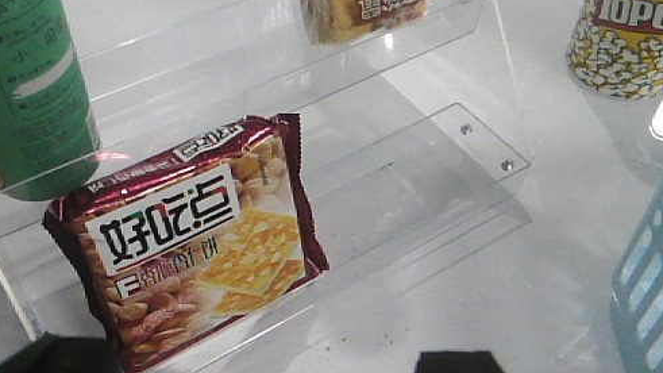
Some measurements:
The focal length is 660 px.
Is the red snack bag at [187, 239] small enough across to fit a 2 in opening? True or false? False
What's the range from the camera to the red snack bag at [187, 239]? Approximately 35.4 cm
